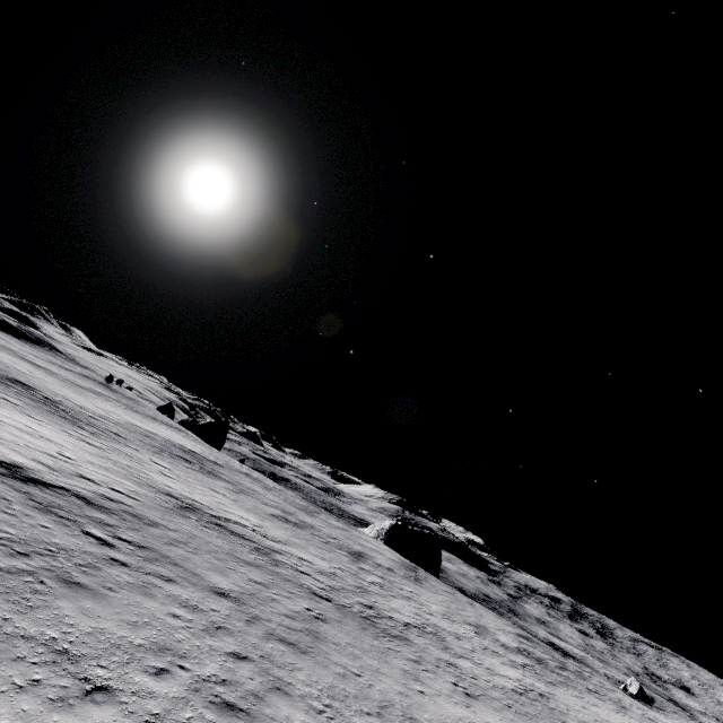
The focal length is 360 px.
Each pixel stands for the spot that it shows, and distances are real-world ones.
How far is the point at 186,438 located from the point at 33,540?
5028cm

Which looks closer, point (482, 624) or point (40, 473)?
point (40, 473)

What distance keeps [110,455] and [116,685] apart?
63.5 ft

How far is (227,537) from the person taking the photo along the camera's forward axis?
17.6m

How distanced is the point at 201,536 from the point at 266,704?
985 centimetres

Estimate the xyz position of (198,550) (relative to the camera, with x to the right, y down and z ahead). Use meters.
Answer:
(-6.17, 7.15, 13.66)

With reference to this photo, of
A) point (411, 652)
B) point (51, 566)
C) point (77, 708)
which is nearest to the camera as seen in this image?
point (77, 708)

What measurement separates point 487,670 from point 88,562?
19905mm

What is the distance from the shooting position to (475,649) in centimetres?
2189

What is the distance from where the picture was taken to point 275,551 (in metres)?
19.7

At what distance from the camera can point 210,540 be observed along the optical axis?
15688 mm

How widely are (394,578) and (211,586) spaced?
25495mm

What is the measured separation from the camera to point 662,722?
2911 cm

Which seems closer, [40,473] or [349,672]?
[349,672]

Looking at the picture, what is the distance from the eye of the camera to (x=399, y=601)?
2408 centimetres

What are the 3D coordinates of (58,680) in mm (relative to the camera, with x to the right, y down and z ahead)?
(-4399, 4628, 5242)

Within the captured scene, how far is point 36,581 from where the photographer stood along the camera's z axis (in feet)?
23.4

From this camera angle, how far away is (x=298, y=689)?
8.31 meters

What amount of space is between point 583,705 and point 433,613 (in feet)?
31.2

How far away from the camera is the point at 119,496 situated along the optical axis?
15.0 metres

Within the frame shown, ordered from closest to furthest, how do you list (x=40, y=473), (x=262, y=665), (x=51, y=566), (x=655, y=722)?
(x=51, y=566) < (x=262, y=665) < (x=40, y=473) < (x=655, y=722)

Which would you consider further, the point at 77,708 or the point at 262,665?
the point at 262,665

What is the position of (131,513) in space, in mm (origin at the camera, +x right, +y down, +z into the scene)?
(-8779, 5802, 13805)
